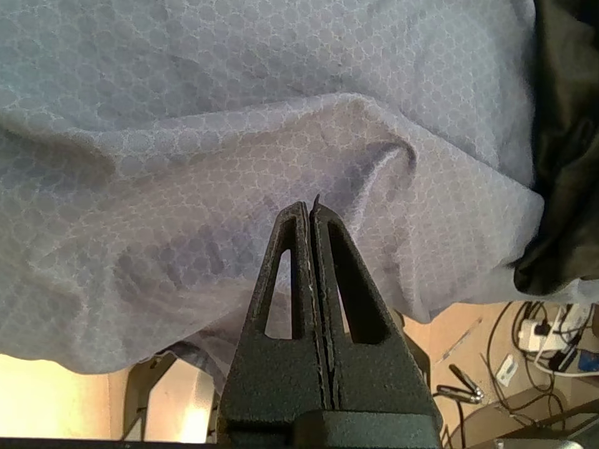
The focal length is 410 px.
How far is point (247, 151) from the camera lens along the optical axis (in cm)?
15.7

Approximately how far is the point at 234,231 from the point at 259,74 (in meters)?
0.071

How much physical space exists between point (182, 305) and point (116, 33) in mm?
119

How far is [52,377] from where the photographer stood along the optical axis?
25.93 inches

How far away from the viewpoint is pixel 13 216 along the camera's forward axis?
0.443 ft

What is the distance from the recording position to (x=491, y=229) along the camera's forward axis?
253mm

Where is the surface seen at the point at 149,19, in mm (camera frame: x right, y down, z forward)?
(-59, -80, 155)

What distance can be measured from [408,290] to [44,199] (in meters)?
0.198

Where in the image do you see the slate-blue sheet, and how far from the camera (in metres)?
(121, 156), 0.126 metres

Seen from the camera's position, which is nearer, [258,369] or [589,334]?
[258,369]

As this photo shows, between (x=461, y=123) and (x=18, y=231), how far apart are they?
0.225 metres

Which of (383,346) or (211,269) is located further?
(211,269)

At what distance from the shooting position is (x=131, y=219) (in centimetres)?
16.1

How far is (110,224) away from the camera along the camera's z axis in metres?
0.155

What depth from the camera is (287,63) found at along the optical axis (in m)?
0.186

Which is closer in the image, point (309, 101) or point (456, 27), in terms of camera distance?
point (309, 101)

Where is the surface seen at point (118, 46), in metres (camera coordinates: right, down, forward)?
(-0.069, -0.068, 0.150)

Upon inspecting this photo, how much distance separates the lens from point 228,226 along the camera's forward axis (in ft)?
0.586
